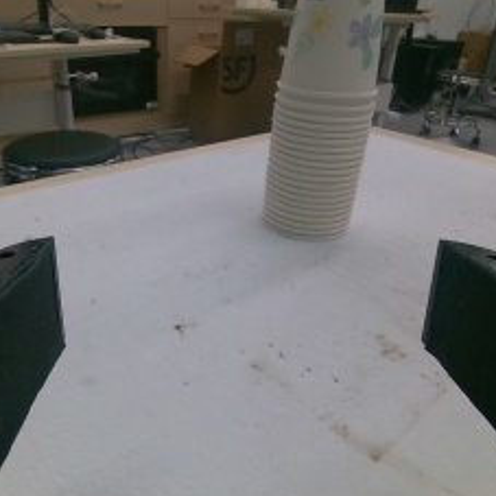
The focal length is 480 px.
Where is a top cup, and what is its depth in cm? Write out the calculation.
Pixel: (335, 40)
Edge pixels: (288, 39), (380, 47)
Size in pixels = √((380 - 288)² + (47 - 39)²) = 92 px
True size ≈ 6.1 cm
Depth = focal length · true size / size in pixels = 480 · 6.1 / 92 = 31.8 cm
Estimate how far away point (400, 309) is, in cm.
29.3
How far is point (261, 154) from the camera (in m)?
0.562
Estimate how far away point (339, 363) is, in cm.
24.8
